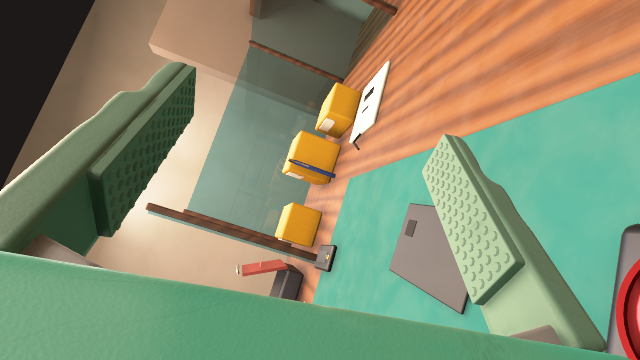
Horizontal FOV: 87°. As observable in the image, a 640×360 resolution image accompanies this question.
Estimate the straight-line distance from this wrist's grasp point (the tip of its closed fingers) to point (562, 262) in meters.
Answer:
0.208

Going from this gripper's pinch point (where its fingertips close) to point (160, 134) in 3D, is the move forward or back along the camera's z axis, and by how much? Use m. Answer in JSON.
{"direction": "back", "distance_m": 0.040}

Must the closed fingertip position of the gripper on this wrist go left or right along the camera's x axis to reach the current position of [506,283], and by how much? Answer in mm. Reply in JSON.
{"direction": "right", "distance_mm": 54}

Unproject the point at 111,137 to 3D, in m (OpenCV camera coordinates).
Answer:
(-0.052, -0.011, 0.083)

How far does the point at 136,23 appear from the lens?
237.9 centimetres

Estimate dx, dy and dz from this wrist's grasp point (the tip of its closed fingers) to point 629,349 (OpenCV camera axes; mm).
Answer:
(130, 95, -3)

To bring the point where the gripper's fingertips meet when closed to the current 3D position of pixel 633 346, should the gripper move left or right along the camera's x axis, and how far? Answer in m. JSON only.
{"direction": "right", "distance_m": 0.133}

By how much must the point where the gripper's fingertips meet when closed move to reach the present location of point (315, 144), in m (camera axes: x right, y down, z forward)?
(-0.014, -0.086, 0.893)

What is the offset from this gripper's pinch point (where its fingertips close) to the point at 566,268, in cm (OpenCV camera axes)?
(16.9, 8.4, 8.6)

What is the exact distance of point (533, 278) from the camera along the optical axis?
0.290 ft

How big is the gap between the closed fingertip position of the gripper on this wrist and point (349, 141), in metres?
0.851

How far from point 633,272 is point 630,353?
3.4 cm

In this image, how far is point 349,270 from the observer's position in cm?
61.7

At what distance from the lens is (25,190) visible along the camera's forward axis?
2.56 inches

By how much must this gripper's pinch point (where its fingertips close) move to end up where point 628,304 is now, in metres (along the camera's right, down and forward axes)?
(0.137, 0.079, 0.005)

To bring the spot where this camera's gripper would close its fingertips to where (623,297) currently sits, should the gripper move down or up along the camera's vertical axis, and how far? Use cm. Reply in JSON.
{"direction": "down", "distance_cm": 7.6}

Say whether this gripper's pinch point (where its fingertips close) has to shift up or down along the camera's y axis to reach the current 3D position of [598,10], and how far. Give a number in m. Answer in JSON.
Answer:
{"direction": "up", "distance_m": 0.120}

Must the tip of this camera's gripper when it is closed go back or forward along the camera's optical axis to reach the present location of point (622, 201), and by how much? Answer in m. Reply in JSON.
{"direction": "forward", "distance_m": 0.066}
